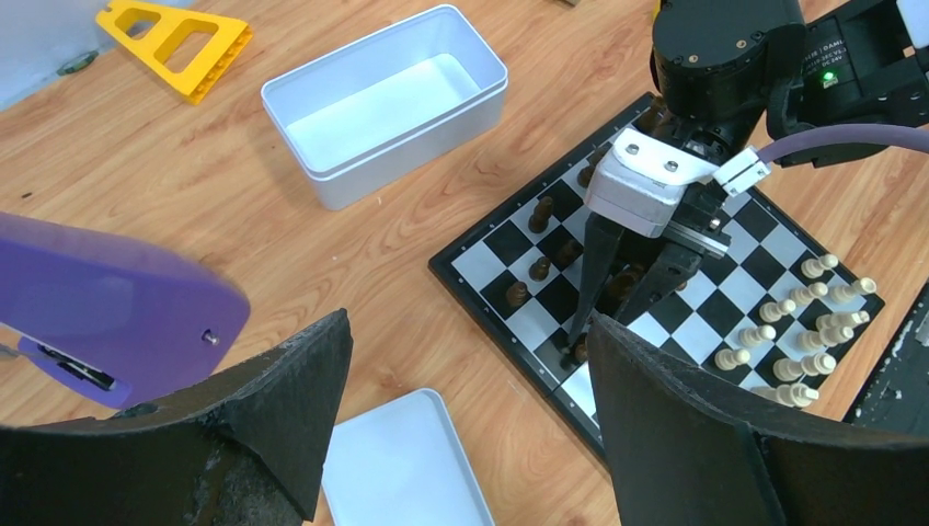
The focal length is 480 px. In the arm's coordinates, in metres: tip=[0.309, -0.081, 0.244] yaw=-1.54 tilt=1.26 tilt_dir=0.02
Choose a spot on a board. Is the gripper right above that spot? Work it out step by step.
Board: at (691, 326)
Where the gripper would land: (457, 398)
Gap right in the picture: about 0.190 m
Gap up in the picture: about 0.057 m
Picture right, in the arm's axes = (cos(yaw), sin(yaw)) = (cos(-1.54), sin(-1.54)) = (0.031, -1.000)
Picture up, in the arm's axes = (-sin(yaw), cos(yaw)) = (1.000, 0.031)
Move = gap right * picture right + gap up * picture up = 0.190 * (0.031, -1.000) + 0.057 * (1.000, 0.031) = (0.063, -0.188) m
Goal = tip + move = (0.309, -0.081) + (0.063, -0.188) = (0.372, -0.269) m
Length of the move = sqrt(0.063^2 + (-0.188)^2) = 0.198 m
Lined up (within 0.02 m)? 0.198 >= 0.02, so no
